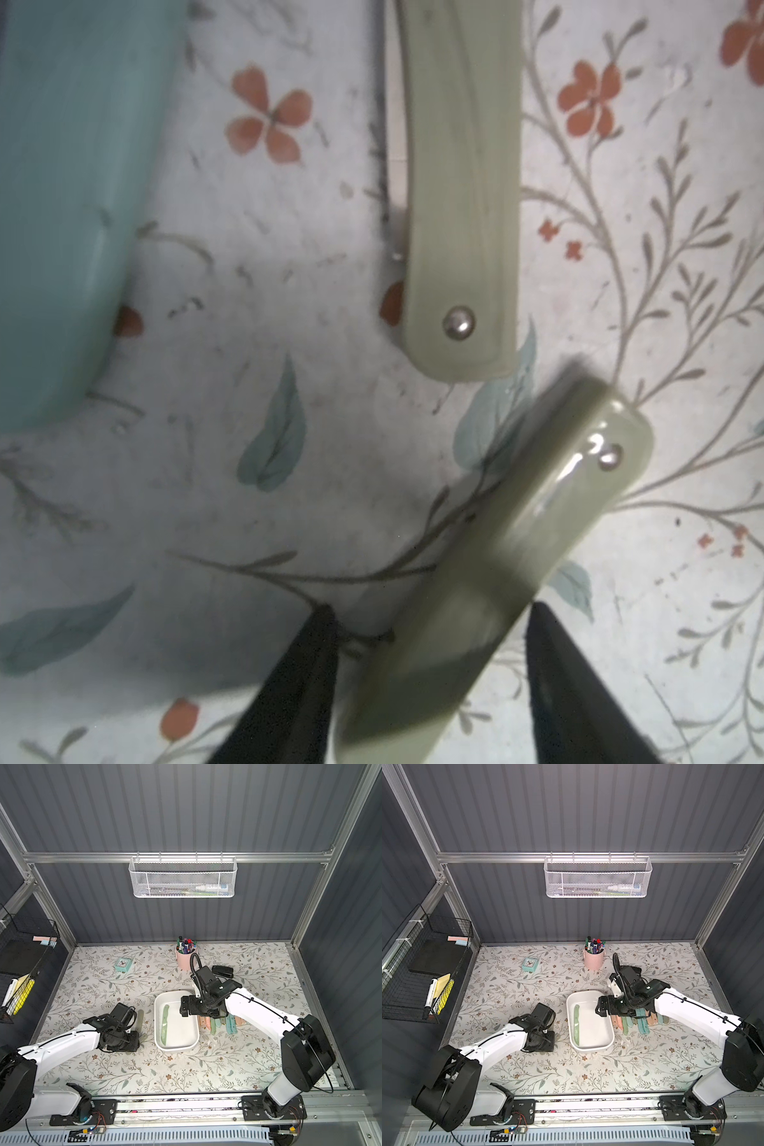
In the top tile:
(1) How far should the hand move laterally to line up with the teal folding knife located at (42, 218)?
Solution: 6.0 centimetres to the left
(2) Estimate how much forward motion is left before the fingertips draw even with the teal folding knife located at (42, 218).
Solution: ~0.8 centimetres
